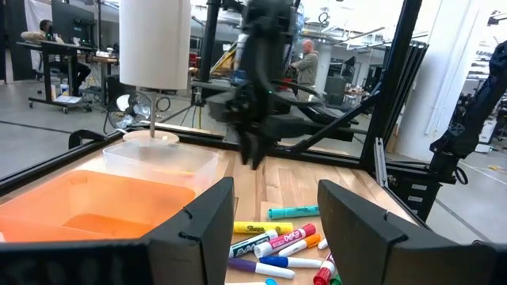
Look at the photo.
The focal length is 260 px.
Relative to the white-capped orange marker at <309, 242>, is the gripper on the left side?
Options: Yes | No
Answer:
Yes
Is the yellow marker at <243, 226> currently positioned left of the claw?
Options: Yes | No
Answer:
Yes
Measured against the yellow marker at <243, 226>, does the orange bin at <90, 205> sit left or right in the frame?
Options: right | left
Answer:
left
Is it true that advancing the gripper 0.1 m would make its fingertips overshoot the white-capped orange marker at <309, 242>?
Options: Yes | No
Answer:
No
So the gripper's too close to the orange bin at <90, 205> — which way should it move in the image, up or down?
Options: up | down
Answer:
up
